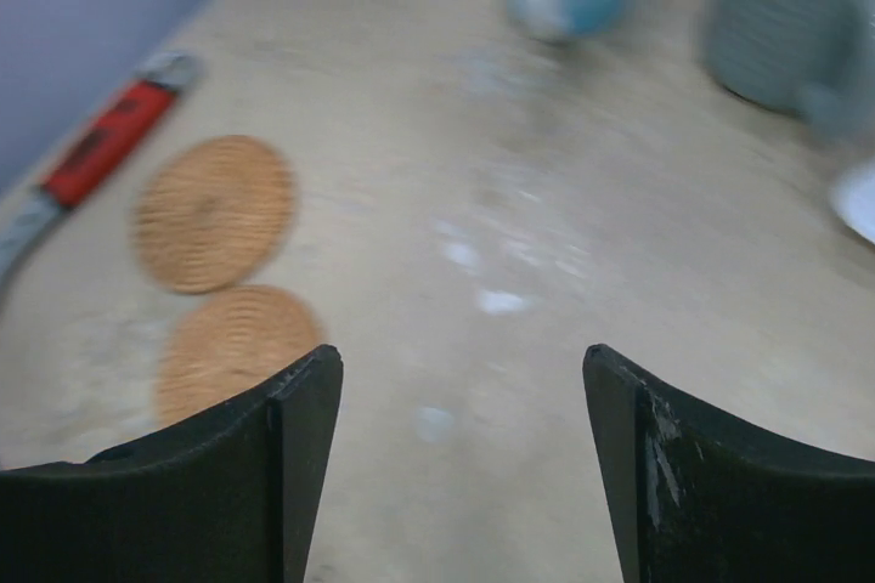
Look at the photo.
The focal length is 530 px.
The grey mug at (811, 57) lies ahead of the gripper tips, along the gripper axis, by 0.164 metres.
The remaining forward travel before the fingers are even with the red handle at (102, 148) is 0.208 metres.
